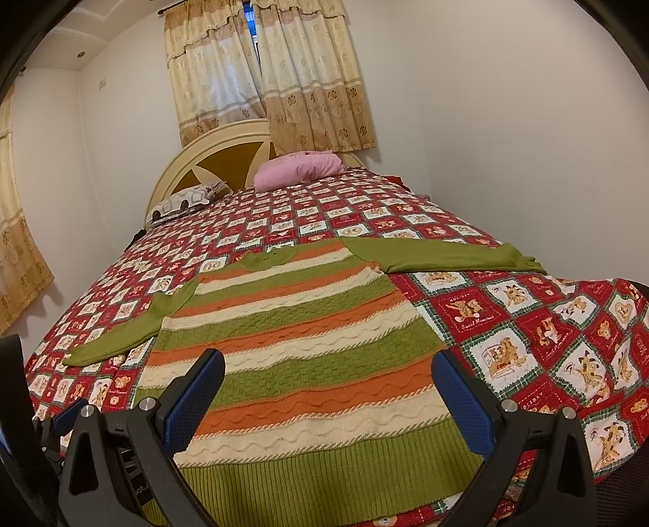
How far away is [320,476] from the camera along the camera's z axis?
173 mm

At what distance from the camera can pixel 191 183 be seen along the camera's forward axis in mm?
1613

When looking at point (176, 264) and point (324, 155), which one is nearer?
point (176, 264)

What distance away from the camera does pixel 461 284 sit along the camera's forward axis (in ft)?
1.21

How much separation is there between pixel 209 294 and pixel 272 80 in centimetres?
167.5

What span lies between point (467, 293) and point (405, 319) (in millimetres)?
121

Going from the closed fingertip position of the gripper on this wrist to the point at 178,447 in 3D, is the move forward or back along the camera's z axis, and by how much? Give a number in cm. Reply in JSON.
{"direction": "back", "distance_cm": 6.7}

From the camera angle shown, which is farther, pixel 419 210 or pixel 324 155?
pixel 324 155

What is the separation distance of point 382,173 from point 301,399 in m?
1.89

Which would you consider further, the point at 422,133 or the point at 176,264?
the point at 422,133

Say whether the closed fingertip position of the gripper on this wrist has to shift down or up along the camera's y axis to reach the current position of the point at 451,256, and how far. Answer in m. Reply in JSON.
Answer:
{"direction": "up", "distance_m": 0.082}

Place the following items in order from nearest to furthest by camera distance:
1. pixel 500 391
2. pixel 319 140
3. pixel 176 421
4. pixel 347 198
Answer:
1. pixel 176 421
2. pixel 500 391
3. pixel 347 198
4. pixel 319 140

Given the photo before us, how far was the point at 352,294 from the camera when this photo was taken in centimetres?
39.4

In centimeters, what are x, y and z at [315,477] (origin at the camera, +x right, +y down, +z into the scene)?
(-0.9, 17.8, 17.3)

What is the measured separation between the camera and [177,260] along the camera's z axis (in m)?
0.76

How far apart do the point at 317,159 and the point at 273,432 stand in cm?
137.8

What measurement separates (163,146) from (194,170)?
1.228 ft

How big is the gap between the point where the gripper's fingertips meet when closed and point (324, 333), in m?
0.21

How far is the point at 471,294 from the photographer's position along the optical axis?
344 millimetres

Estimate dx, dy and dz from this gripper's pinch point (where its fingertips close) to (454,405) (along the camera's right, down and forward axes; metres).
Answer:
(0.052, 0.015, -0.046)

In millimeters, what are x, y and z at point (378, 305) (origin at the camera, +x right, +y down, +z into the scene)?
(78, 37, 362)

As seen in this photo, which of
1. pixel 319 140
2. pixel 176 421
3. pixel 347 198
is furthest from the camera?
pixel 319 140

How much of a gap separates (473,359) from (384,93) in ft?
6.47

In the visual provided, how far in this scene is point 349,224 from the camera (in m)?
0.69

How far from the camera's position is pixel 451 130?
132.0cm

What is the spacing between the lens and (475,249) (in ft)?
1.46

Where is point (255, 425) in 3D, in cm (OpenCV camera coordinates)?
(-7.6, 15.7, 23.2)
